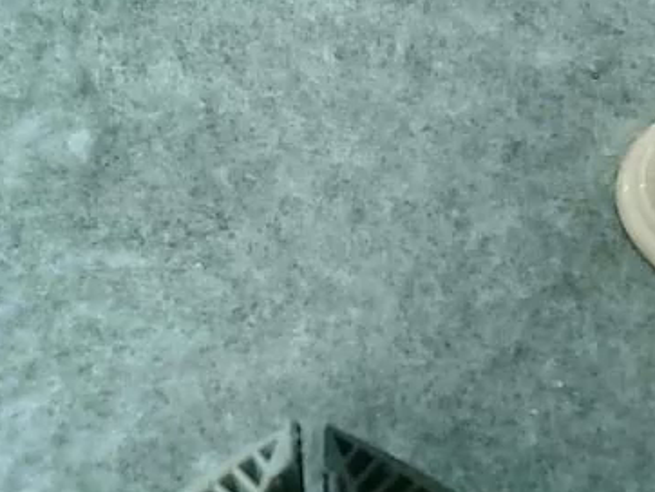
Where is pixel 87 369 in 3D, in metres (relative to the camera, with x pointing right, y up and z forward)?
(-0.053, -0.027, 0.183)

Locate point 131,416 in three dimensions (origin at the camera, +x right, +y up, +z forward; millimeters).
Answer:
(-43, -37, 180)

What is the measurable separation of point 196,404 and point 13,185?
6.6 cm

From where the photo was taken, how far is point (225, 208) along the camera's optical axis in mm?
195

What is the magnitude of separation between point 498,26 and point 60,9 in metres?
0.108

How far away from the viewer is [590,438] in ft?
0.593

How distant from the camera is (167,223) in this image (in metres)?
0.194

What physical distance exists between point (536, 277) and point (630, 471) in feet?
0.162

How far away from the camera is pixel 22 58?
205 millimetres

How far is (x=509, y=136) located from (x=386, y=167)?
1.26 inches

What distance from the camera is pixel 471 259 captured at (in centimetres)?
19.3

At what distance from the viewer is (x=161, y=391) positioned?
182 mm

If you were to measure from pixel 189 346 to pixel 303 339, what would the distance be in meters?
0.025

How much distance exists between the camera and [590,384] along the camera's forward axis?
0.184m

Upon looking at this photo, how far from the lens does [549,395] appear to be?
184mm

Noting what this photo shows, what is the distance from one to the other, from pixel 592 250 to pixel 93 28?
0.133m

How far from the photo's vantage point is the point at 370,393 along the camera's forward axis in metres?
0.183

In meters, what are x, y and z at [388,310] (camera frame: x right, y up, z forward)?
(0.014, -0.015, 0.189)
